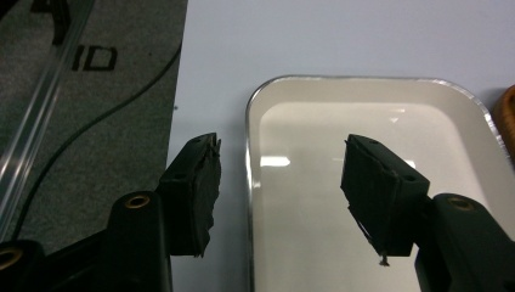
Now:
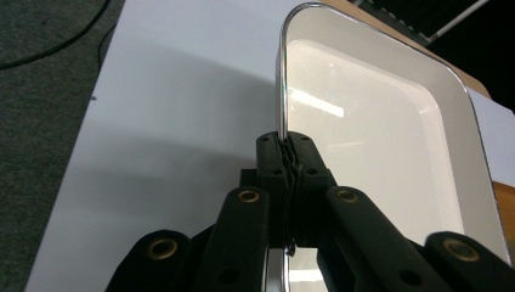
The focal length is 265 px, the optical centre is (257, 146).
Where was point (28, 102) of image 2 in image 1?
[153, 122]
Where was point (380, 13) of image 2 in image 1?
out of view
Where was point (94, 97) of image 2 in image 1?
[176, 107]
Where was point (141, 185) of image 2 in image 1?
[230, 182]
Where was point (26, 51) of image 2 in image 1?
[143, 81]
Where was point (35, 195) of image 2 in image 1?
hidden
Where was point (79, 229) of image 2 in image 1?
hidden
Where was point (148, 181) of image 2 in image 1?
[236, 177]
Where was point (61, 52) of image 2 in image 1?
[166, 74]
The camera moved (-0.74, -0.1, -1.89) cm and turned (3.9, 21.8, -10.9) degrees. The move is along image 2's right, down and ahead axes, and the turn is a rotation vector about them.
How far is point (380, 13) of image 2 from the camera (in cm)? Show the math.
In image 1: out of view, so can't triangulate
Depth by eye ≈ 220.1 cm
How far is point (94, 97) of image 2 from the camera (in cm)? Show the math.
In image 1: (176, 107)
Lens distortion: small
With the camera's turn undone = (176, 107) rotated by (-3.9, -21.8, 10.9) degrees = (57, 90)
Parallax in x = 57 − 94 = -37 px
Pixels from centre = 57 − 257 = -200 px
Depth = (focal length × move right − pixels from centre × move ahead) / parallax = (265 × (-0.74) − (-200) × (-1.89)) / (-37) = (-196.1 − 378) / (-37) = -574.1 / (-37) = 15.5 cm
